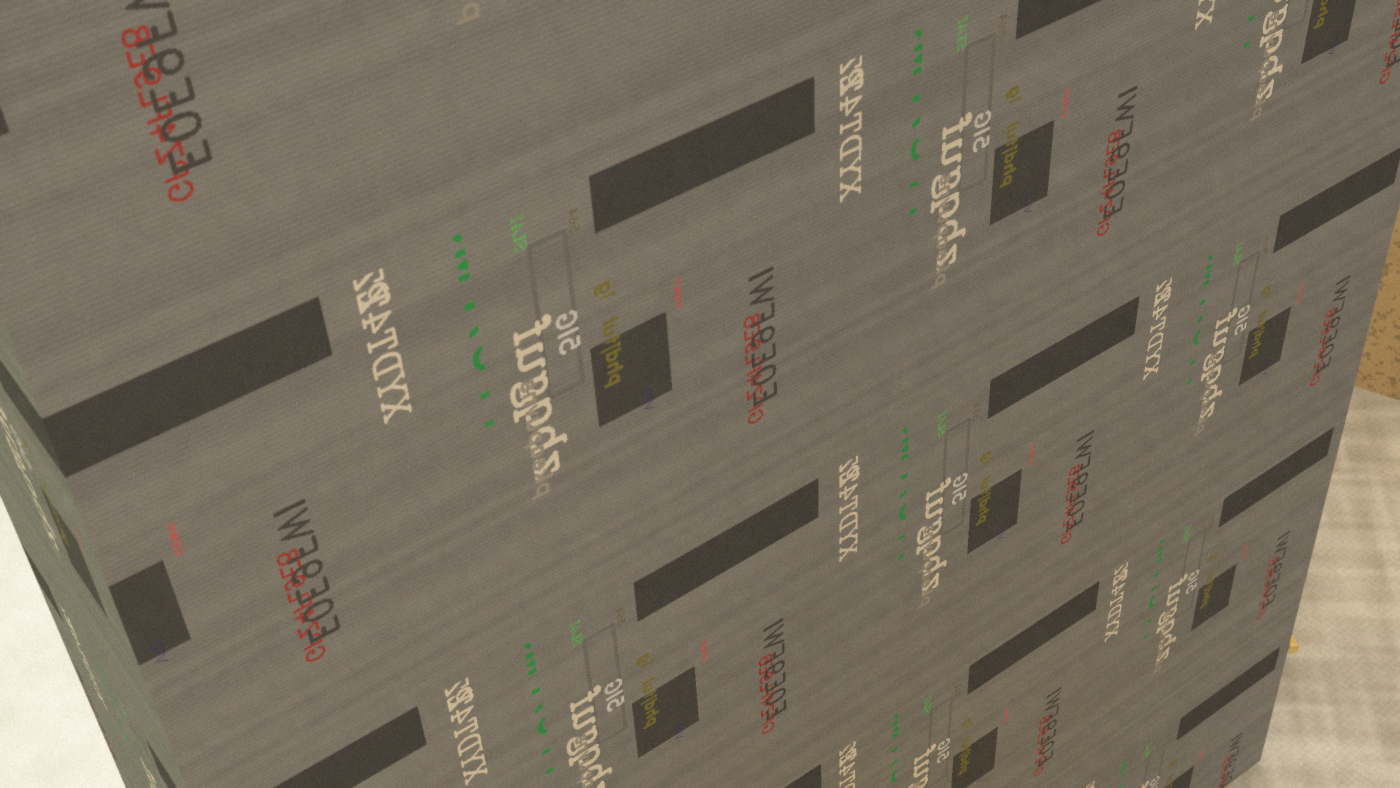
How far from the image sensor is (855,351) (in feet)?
0.725

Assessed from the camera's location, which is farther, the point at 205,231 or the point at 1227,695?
the point at 1227,695

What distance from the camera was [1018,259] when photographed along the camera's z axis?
0.232 metres

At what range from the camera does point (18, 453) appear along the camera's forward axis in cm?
18.3

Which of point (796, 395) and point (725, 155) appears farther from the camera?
point (796, 395)

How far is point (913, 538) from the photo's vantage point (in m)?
0.252

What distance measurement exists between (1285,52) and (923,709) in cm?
11.3

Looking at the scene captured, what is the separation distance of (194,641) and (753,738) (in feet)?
0.322

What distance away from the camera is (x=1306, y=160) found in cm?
26.4

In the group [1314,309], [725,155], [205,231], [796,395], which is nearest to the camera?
[205,231]

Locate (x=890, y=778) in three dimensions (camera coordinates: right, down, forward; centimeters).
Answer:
(3.1, 6.2, 28.5)

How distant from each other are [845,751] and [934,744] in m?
0.023

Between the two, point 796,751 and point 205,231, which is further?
point 796,751

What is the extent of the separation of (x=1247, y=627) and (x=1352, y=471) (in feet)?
0.420

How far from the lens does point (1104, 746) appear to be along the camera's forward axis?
0.331 meters

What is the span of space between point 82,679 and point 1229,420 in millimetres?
182

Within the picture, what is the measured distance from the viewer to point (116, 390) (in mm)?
158

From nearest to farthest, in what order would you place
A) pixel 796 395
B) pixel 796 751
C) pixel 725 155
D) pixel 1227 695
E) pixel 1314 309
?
pixel 725 155 < pixel 796 395 < pixel 796 751 < pixel 1314 309 < pixel 1227 695

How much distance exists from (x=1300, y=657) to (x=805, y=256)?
0.250m

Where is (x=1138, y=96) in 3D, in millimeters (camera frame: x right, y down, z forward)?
(57, -38, 230)

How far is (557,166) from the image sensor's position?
0.576 ft

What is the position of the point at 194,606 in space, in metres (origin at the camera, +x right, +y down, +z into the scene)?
(-0.050, 0.021, 0.176)

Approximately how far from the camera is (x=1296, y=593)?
1.146 ft
